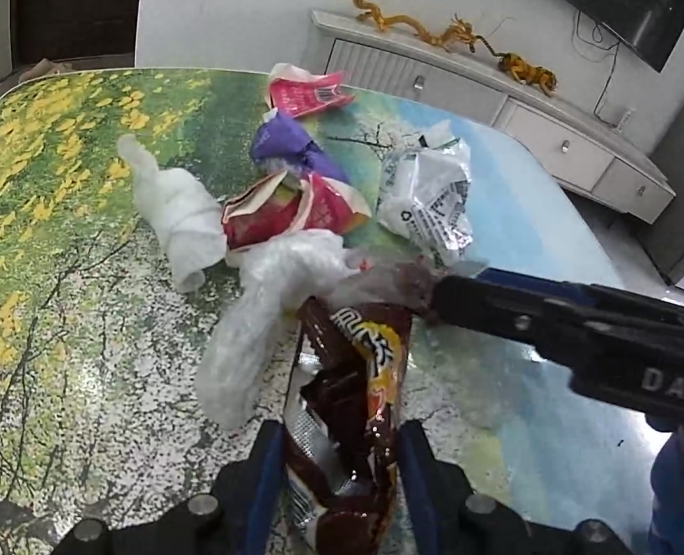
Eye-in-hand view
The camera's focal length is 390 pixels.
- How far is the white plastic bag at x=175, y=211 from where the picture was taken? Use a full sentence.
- The distance from the camera to the white plastic bag at x=175, y=211 is 6.2 inches.
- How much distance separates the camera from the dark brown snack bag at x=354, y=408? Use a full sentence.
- The dark brown snack bag at x=354, y=408 lies at roughly 4.5 inches from the camera.
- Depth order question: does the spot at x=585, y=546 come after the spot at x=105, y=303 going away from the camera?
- No.
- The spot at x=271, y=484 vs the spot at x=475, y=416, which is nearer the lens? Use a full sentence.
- Between the spot at x=271, y=484 and the spot at x=475, y=416, the one closer to the camera is the spot at x=271, y=484.
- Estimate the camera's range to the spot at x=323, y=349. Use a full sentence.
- The distance from the camera to the spot at x=323, y=349 comes out to 5.0 inches.
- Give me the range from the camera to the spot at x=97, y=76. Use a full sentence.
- From the viewpoint of this photo, the spot at x=97, y=76 is 11.7 inches away.
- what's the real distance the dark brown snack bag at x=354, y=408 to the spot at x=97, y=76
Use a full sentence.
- The Euclidean distance from the dark brown snack bag at x=354, y=408 to the spot at x=97, y=76 measures 15.4 inches.
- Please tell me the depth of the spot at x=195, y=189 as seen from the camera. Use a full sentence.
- The camera is separated from the spot at x=195, y=189 by 6.6 inches.
